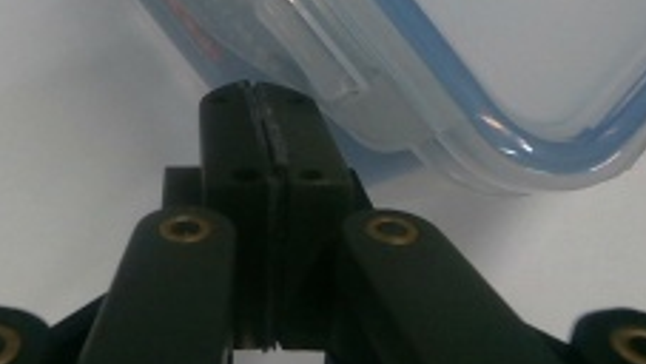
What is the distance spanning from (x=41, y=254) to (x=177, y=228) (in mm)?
51

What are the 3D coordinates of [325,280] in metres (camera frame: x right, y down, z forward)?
(0.000, 0.014, 0.089)

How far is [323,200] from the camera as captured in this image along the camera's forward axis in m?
0.087

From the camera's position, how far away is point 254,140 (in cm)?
9.6

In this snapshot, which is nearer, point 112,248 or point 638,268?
point 112,248

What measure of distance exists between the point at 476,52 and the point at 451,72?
0.093 meters

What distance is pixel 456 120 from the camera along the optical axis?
9.3cm

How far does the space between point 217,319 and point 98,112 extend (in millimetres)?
78

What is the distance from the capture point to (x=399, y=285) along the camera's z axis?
0.237ft

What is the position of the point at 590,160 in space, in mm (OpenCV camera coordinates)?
(37, -3, 94)

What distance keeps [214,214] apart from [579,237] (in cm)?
12.9

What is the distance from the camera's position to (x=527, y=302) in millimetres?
168

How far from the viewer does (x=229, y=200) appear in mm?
86

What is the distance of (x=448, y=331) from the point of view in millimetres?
66

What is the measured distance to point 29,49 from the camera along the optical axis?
4.82 inches

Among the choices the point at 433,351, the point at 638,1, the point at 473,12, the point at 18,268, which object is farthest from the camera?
the point at 638,1

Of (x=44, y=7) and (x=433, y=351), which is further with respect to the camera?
(x=44, y=7)

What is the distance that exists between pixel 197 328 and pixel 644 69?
0.081 metres

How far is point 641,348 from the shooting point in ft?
0.233

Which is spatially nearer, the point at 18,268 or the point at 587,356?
the point at 587,356

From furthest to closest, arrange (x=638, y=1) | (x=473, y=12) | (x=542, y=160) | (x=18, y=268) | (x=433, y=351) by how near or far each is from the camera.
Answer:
(x=638, y=1) > (x=473, y=12) > (x=18, y=268) > (x=542, y=160) > (x=433, y=351)

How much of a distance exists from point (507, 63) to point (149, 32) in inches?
4.02

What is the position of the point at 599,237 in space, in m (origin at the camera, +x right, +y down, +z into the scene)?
(0.073, 0.015, 0.184)
